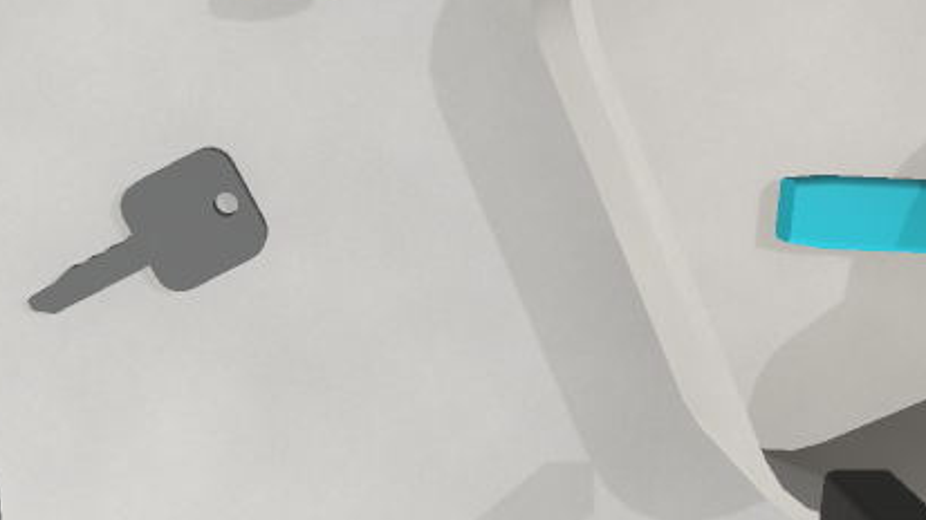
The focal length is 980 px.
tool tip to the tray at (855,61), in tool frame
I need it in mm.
The fingertips need to go 74 mm to the right, 52 mm up and 45 mm forward.
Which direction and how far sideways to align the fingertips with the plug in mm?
83 mm to the right.
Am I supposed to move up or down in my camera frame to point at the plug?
Shift up, then it points at the plug.
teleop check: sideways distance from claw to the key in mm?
Maybe 37 mm to the left.
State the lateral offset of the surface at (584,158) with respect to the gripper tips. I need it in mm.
About 32 mm to the right, I think.
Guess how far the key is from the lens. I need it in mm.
It's about 159 mm away.
